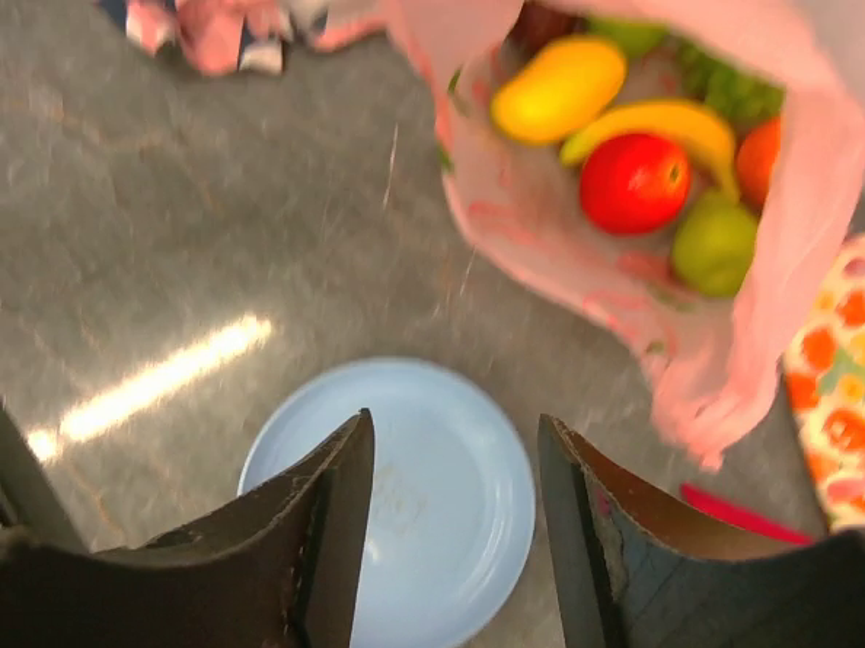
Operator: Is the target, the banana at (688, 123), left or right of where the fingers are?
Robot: That's right.
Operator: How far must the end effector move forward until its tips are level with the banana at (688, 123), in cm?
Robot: 35.8cm ahead.
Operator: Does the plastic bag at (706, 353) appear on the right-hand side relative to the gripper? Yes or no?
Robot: yes
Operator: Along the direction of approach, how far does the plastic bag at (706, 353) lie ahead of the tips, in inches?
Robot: 5.3in forward.
